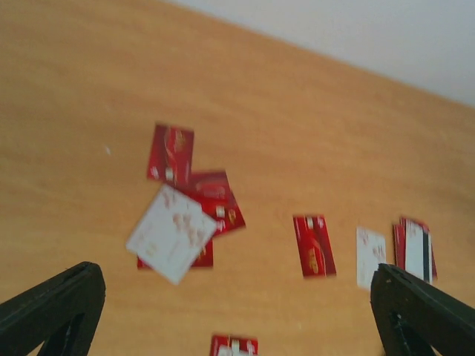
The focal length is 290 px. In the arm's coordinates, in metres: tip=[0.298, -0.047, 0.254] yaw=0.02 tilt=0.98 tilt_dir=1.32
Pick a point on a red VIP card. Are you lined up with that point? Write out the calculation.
Red VIP card: at (317, 262)
Spot straight below the gripper: (149, 308)
Offset right in the picture: about 0.212 m
Offset up in the picture: about 0.062 m
Picture right, in the arm's axes = (cos(yaw), sin(yaw)) = (cos(0.02), sin(0.02)) = (1.000, 0.020)
Picture up, in the arm's axes = (-sin(yaw), cos(yaw)) = (-0.020, 1.000)
Move = offset right * picture right + offset up * picture up = 0.212 * (1.000, 0.020) + 0.062 * (-0.020, 1.000) = (0.211, 0.066) m
Target = tip + move = (0.298, -0.047) + (0.211, 0.066) = (0.509, 0.019) m
Length of the move = sqrt(0.211^2 + 0.066^2) = 0.221 m
Lined up (within 0.02 m)? 0.221 >= 0.02, so no
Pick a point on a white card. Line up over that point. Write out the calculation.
White card: at (369, 242)
Spot straight below the gripper: (149, 308)
Offset right in the picture: about 0.310 m
Offset up in the picture: about 0.099 m
Picture right, in the arm's axes = (cos(yaw), sin(yaw)) = (cos(0.02), sin(0.02)) = (1.000, 0.020)
Picture up, in the arm's axes = (-sin(yaw), cos(yaw)) = (-0.020, 1.000)
Move = offset right * picture right + offset up * picture up = 0.310 * (1.000, 0.020) + 0.099 * (-0.020, 1.000) = (0.308, 0.105) m
Target = tip + move = (0.298, -0.047) + (0.308, 0.105) = (0.606, 0.058) m
Length of the move = sqrt(0.308^2 + 0.105^2) = 0.325 m
Lined up already (within 0.02 m)? 0.325 >= 0.02, so no
